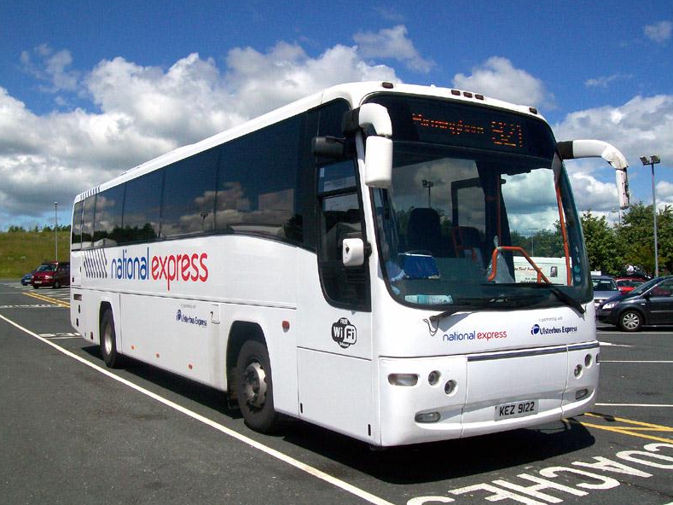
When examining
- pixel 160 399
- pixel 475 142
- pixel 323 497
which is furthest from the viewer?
pixel 160 399

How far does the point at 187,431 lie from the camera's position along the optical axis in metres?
7.69

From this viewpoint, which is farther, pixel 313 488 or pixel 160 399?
pixel 160 399

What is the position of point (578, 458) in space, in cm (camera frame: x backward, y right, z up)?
(-646, 221, -188)

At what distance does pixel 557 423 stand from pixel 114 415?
521cm

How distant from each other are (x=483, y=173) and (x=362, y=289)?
170cm

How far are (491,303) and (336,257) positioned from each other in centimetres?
136

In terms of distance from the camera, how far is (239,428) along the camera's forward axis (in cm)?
774

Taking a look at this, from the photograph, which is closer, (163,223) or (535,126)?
(535,126)

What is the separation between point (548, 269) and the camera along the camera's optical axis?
6.47 metres

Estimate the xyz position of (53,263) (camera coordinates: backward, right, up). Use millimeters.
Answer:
(-54986, -22047, -829)

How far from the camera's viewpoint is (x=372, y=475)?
597 cm

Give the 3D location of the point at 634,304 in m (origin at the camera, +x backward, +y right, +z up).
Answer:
(-19.88, 8.38, -1.45)

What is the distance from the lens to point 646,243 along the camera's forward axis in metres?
63.7

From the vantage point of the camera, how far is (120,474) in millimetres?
6055

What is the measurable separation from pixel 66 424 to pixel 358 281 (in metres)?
4.32

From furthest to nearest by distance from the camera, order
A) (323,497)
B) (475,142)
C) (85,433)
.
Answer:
(85,433)
(475,142)
(323,497)

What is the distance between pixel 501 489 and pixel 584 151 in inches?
131

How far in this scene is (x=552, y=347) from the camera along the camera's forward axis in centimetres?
616

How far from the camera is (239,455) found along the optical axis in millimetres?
6591

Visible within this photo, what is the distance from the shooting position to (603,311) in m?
20.4

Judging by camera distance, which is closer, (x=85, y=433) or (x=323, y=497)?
(x=323, y=497)

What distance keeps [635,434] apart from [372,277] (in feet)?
12.3
